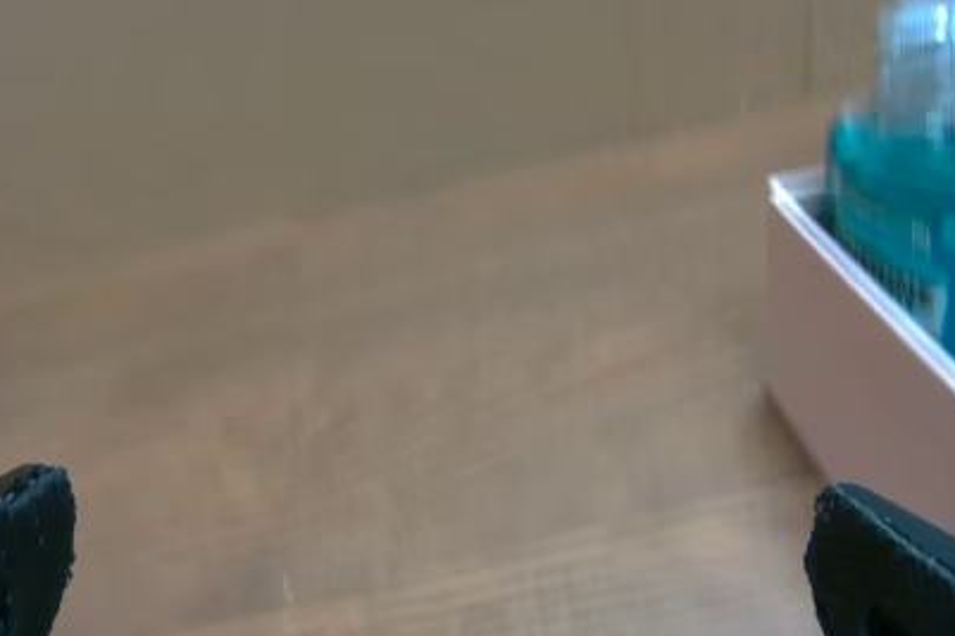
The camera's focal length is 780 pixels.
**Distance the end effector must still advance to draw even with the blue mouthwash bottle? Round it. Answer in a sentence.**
The fingertips would draw even with the blue mouthwash bottle after a forward move of 15 cm.

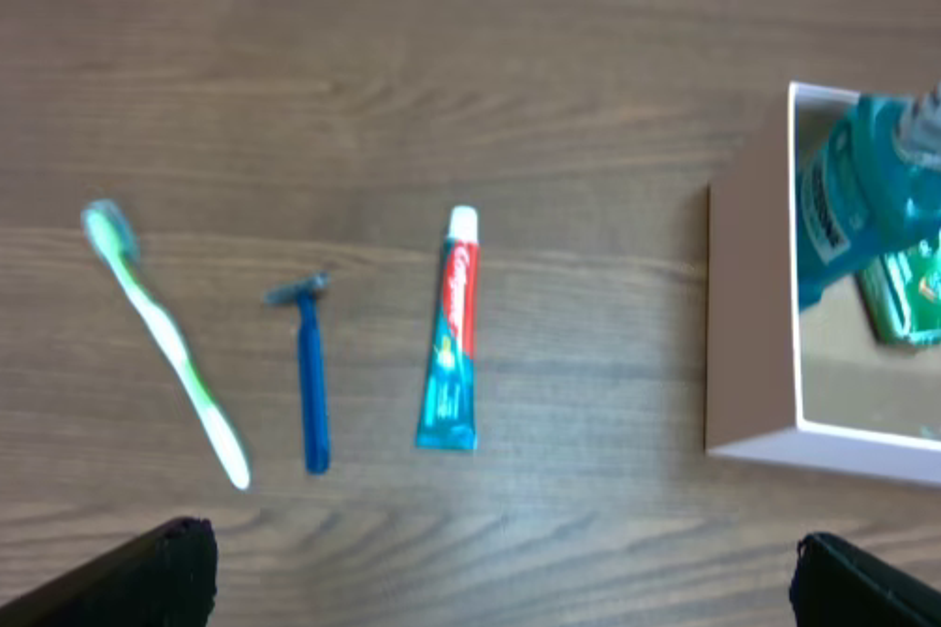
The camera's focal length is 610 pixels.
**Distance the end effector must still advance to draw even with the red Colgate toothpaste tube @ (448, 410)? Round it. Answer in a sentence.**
The fingertips would draw even with the red Colgate toothpaste tube after a forward move of 22 cm.

